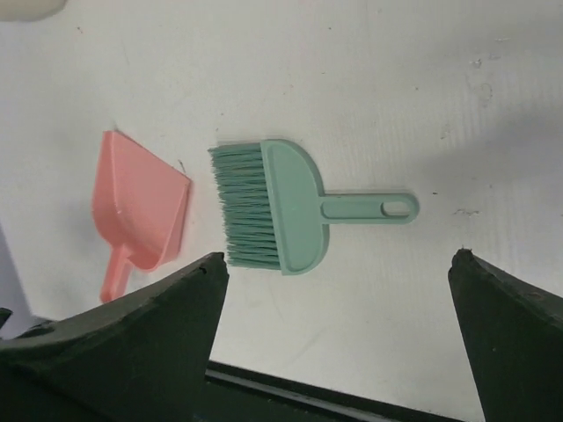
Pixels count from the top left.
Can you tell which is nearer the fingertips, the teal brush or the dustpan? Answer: The teal brush
